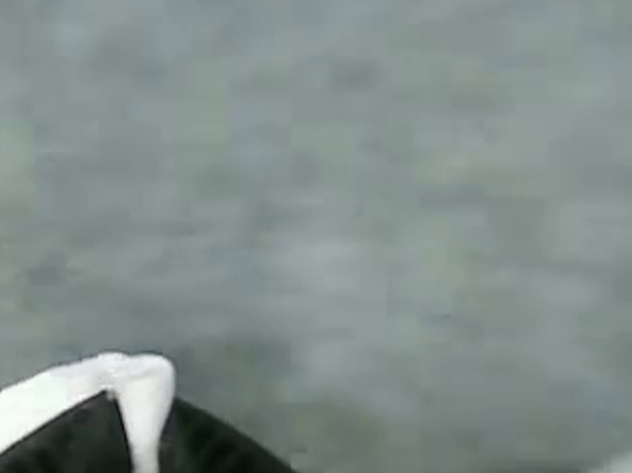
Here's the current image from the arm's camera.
Question: What is the distance between the camera and the spot at (251, 111)? Answer in cm. Round it. Leave out the unit.
Answer: 12

Question: how far is the spot at (404, 185) from the spot at (63, 165) in real life
Answer in cm. Round it. Leave out the unit.
Answer: 5

Question: How far away does the spot at (61, 9) sit from the point where this was shot? Answer in cm. Round it. Leave out the unit.
Answer: 12

Question: Can you measure the spot at (61, 9) to the spot at (382, 345)? Answer in cm. Round it. Leave out the unit.
Answer: 7

Question: Next: the spot at (446, 19) or the spot at (382, 345), which is closer to the camera?
Answer: spot at (446, 19)

Question: How long would a straight line from the spot at (450, 285) to the spot at (446, 19) be? Answer in cm. Round it. Leave out the unit.
Answer: 4

Question: The spot at (404, 185) closer than 20 cm to the lens? Write 1 for yes and 0 for no.
Answer: 1

